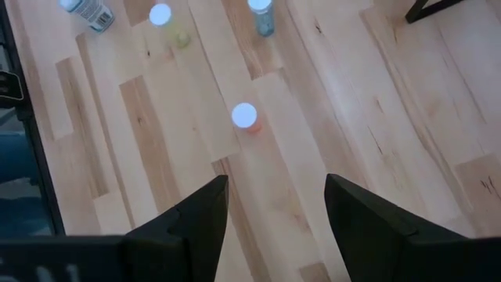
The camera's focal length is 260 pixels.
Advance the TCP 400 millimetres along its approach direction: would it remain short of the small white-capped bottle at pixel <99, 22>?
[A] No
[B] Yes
A
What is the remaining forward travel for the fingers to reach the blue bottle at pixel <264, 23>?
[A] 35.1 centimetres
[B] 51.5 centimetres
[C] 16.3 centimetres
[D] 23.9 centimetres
D
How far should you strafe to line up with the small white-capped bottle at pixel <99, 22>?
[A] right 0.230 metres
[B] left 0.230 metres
B
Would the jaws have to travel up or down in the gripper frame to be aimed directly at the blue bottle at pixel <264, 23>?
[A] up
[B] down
A
